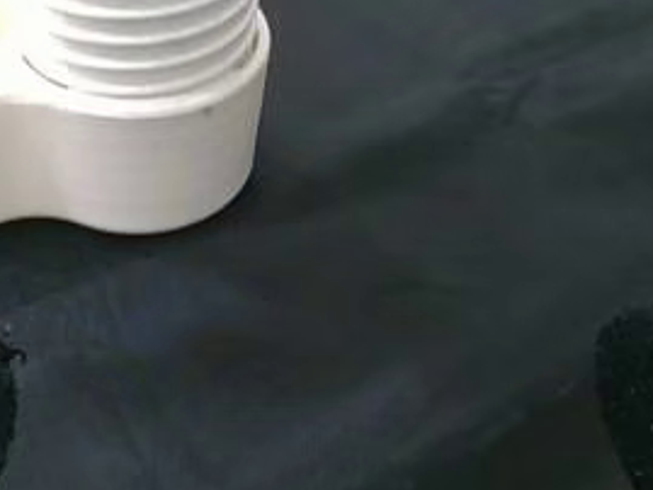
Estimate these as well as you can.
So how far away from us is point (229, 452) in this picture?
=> 20.8 cm
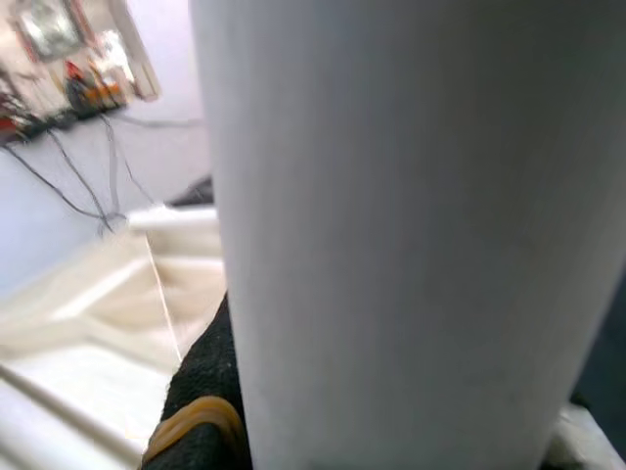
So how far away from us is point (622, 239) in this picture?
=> 5.1 cm
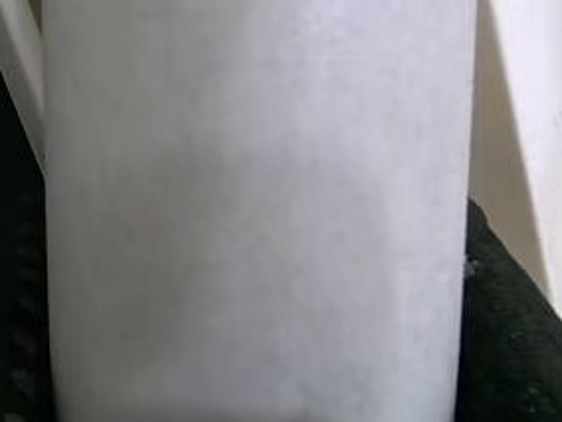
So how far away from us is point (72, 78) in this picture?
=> 5.9 cm
